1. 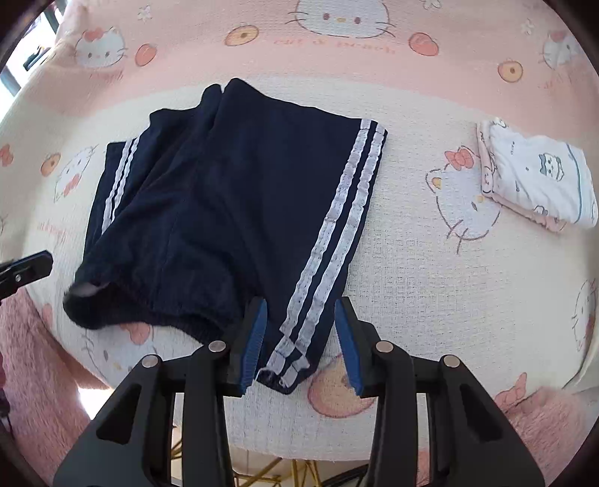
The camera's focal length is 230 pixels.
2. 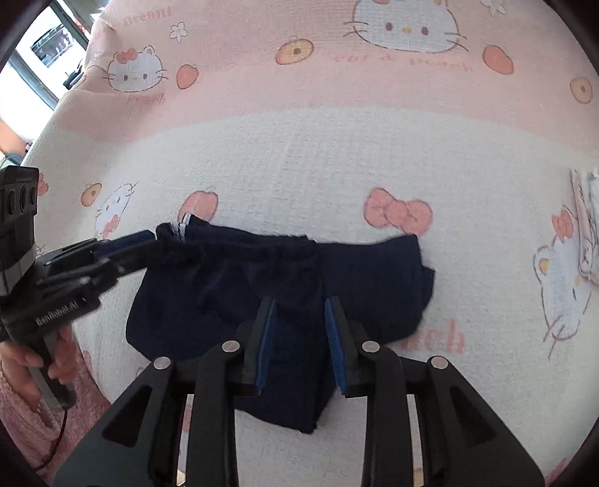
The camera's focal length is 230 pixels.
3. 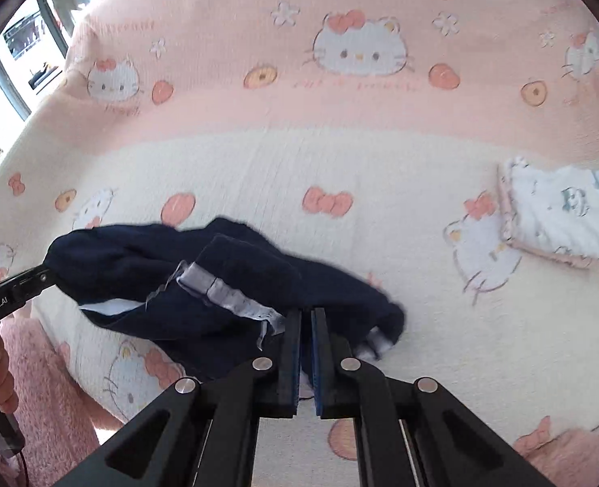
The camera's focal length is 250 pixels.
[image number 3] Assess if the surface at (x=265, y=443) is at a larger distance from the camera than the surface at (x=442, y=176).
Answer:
no
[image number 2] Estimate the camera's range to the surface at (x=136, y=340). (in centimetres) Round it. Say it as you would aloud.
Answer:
seventeen centimetres
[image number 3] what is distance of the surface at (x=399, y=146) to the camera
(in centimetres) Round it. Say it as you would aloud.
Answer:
thirty-one centimetres
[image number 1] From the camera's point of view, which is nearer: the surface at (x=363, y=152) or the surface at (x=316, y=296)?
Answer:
the surface at (x=316, y=296)
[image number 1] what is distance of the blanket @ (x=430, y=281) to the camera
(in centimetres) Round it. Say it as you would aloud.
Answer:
nineteen centimetres
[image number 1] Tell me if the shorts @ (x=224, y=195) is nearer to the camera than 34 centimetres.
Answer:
yes
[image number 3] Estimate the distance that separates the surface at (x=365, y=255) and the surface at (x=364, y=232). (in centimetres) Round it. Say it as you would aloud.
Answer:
three centimetres
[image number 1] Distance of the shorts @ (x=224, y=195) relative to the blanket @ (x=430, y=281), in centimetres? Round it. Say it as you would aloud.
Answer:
twenty-one centimetres
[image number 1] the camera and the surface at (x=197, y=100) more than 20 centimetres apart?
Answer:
yes
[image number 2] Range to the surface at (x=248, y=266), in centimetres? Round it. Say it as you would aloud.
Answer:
eighteen centimetres
